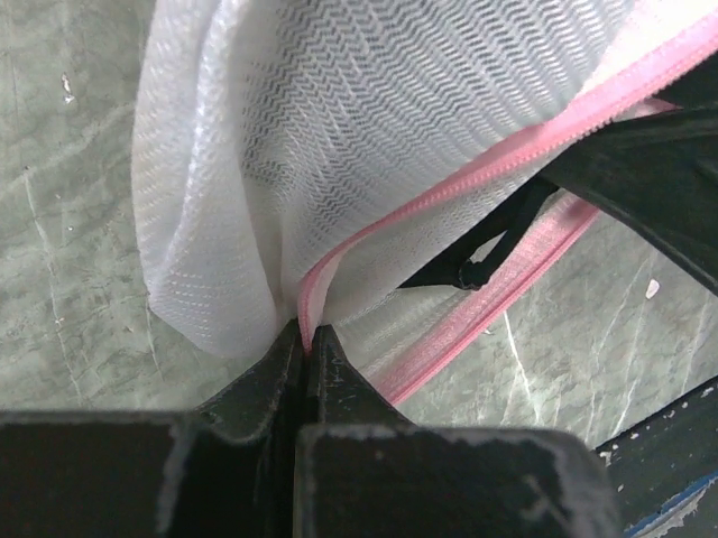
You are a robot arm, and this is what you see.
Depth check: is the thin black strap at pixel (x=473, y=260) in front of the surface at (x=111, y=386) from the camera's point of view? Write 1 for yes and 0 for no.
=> 0
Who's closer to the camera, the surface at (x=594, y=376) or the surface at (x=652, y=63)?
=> surface at (x=652, y=63)
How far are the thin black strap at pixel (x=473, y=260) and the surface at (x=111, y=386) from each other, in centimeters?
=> 12.6
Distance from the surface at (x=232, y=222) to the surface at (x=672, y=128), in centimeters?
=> 10.0
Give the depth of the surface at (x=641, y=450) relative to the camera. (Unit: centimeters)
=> 26.6
